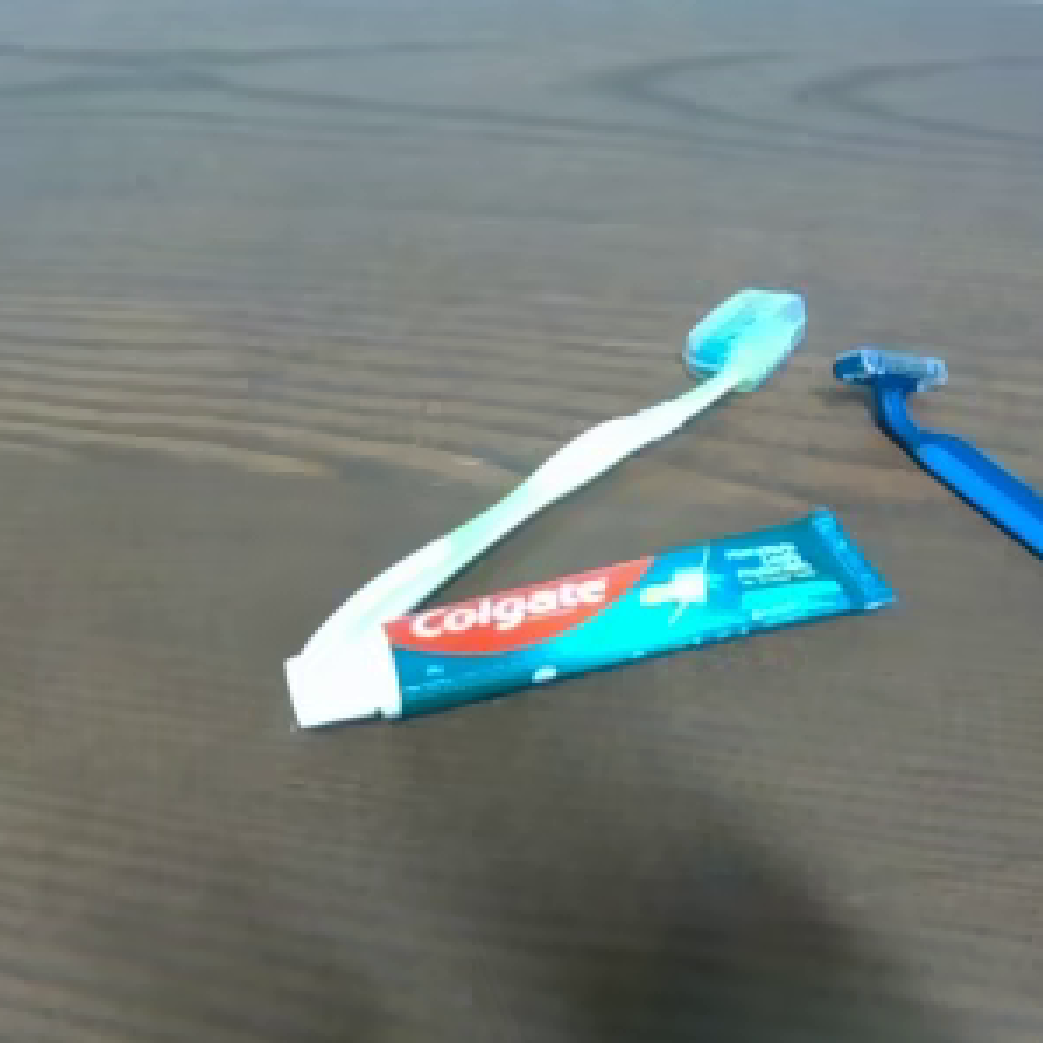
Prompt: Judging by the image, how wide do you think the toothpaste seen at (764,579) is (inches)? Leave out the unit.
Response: 0.9

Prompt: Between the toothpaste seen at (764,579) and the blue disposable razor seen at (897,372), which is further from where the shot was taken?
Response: blue disposable razor

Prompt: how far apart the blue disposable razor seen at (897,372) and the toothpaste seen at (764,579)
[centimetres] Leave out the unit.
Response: 9.3

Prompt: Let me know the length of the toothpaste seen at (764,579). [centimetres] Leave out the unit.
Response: 14.3

